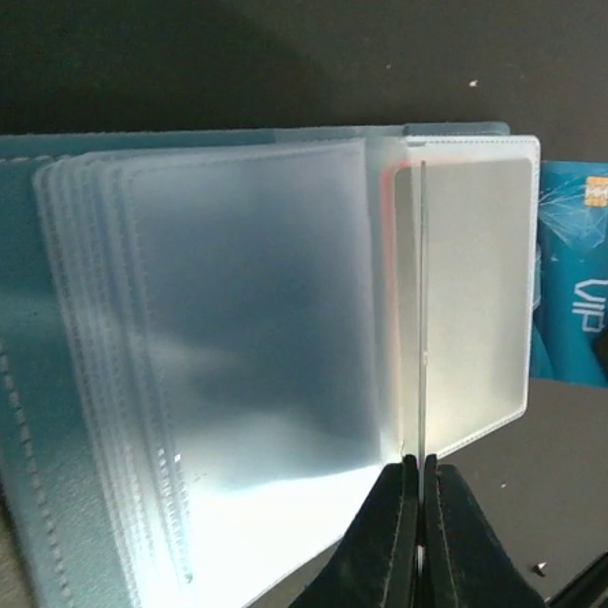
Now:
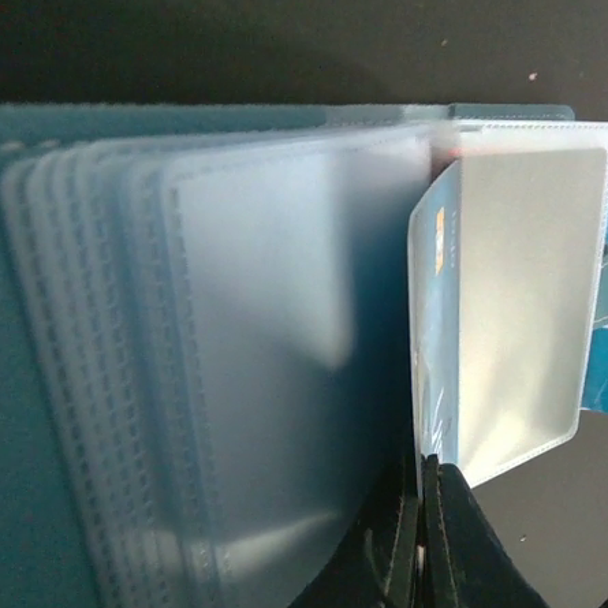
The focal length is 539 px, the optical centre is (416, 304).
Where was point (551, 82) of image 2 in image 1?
[492, 86]
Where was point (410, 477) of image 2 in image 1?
on the gripper
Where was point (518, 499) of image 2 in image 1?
[495, 452]
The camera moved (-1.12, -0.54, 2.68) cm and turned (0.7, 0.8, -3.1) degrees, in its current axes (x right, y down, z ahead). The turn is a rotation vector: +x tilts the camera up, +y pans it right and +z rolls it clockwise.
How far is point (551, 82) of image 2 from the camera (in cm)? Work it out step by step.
In image 1: (492, 86)
Lens distortion: small
Corrected for the turn = (492, 86) rotated by (-0.7, -0.8, 3.1) degrees = (495, 98)
Parallax in x = 495 - 551 = -56 px
Pixels from centre = 495 - 416 = 79 px
Depth = (focal length * move right - pixels from centre * move ahead) / parallax = (539 * (-1.12) - 79 * 2.68) / (-56) = (-603.68 - 211.72) / (-56) = -815.4 / (-56) = 14.6 cm
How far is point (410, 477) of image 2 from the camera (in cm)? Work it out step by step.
In image 1: it moves with the camera, so can't triangulate
Estimated depth: about 8.3 cm
